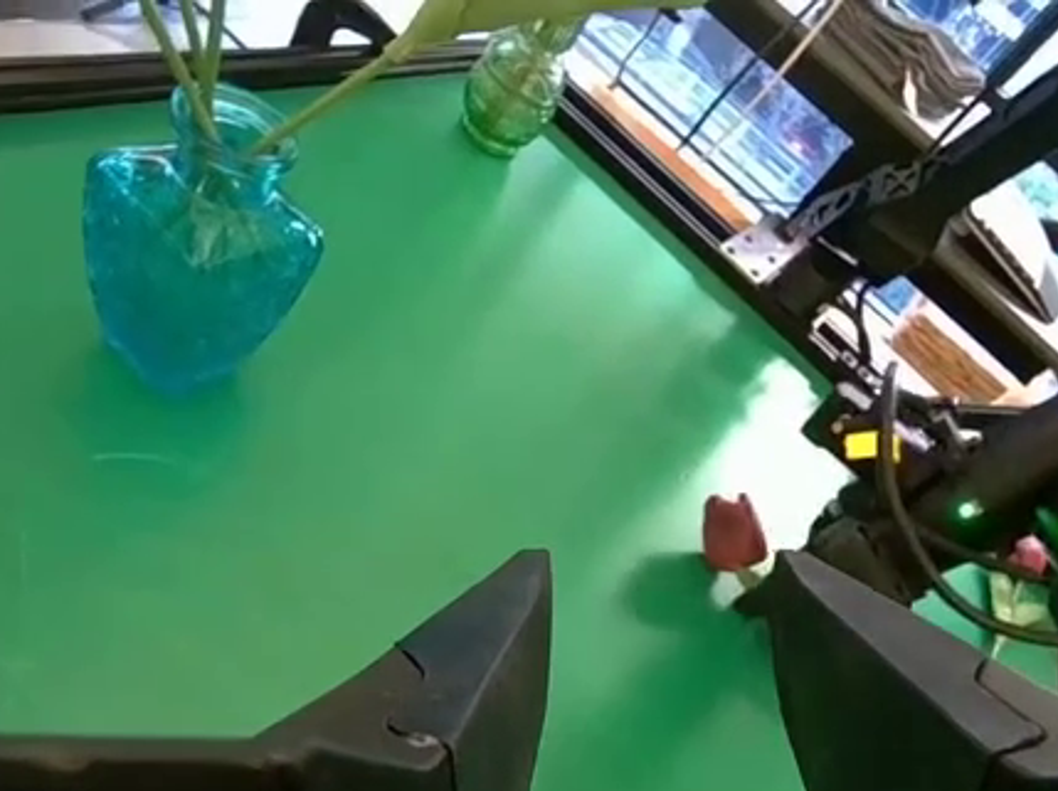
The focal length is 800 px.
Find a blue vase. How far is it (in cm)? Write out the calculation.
Location: (203, 245)
Edges: (87, 270), (294, 205)
Size in pixels = √((294 − 87)² + (270 − 205)²) = 217 px
True size ≈ 8.9 cm
Distance = focal length × true size / size in pixels = 800 × 8.9 / 217 = 32.8 cm
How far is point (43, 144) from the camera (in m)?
0.407
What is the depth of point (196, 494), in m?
0.338
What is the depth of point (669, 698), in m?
0.406
